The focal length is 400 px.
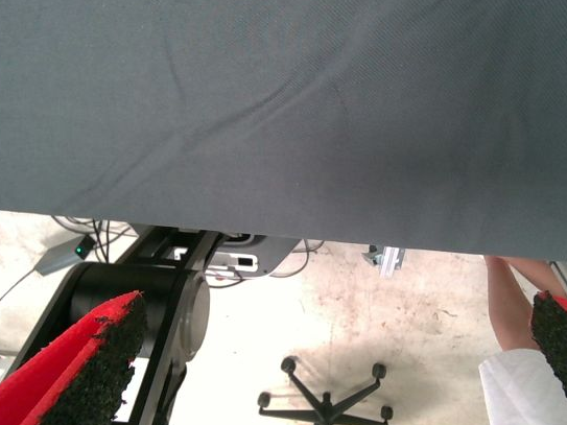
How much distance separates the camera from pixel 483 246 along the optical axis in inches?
9.15

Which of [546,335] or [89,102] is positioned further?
[89,102]

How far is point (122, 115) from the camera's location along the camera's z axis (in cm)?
20.3

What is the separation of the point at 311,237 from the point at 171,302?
258mm

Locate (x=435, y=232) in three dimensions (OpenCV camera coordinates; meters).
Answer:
(0.089, 0.012, 0.229)

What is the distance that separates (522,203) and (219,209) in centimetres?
16.8

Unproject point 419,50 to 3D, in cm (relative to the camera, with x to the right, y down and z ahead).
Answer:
(5.9, -7.0, 17.1)

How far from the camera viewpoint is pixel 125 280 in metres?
0.462

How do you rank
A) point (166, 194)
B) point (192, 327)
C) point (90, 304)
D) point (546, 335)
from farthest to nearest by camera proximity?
point (192, 327) → point (90, 304) → point (166, 194) → point (546, 335)

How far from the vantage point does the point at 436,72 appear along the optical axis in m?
0.176

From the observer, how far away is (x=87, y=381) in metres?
0.071

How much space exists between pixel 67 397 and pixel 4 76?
0.621ft

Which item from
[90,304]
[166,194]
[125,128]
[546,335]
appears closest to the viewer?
[546,335]

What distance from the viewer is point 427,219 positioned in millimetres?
225

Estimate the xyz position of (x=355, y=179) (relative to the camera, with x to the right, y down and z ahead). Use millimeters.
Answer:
(38, -18, 213)

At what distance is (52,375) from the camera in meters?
0.069

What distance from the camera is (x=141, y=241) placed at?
52.7 cm

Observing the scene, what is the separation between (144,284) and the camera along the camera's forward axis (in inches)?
18.06

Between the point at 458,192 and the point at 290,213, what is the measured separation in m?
0.093

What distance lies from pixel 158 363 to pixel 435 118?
0.296 meters

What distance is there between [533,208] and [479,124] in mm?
64

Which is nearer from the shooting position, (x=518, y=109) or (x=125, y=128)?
(x=518, y=109)

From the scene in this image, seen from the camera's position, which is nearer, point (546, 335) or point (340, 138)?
point (546, 335)
